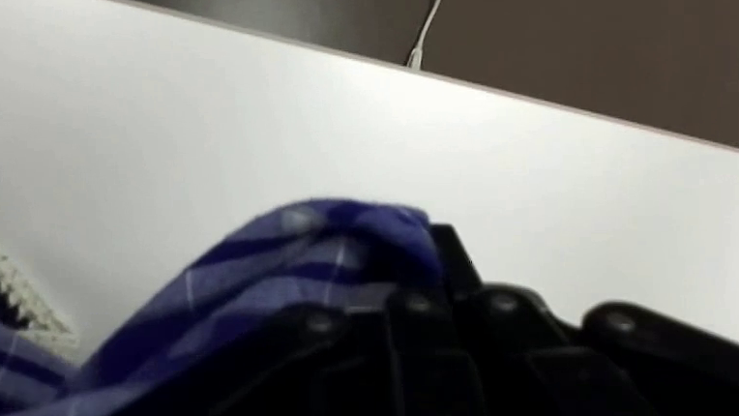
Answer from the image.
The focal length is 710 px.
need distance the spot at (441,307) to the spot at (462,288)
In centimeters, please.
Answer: 1.1 centimeters.
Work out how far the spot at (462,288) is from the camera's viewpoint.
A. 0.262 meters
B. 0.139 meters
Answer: B
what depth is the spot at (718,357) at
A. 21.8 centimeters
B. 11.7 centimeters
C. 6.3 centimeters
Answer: B
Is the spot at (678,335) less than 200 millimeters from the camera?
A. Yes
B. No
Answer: A
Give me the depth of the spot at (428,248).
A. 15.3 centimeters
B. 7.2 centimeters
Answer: A
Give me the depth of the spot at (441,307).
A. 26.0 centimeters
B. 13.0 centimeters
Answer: B
